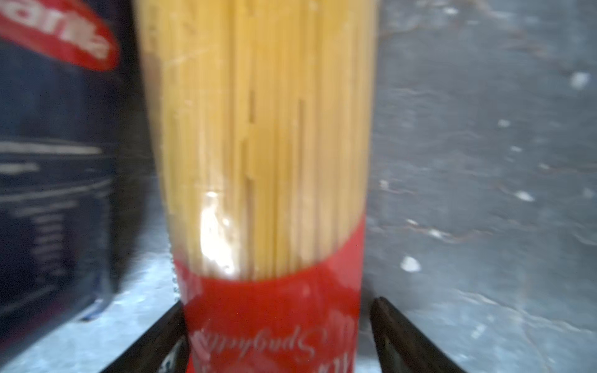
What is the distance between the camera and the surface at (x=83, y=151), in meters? 0.062 m
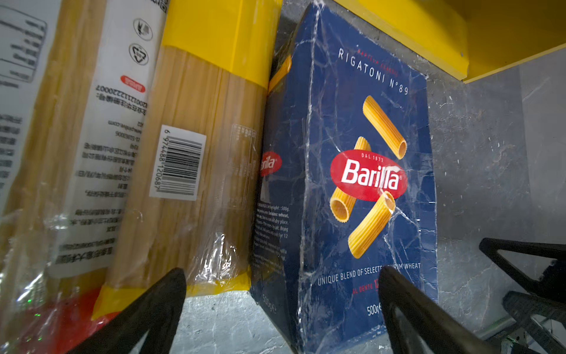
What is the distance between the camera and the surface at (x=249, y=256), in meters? 0.142 m
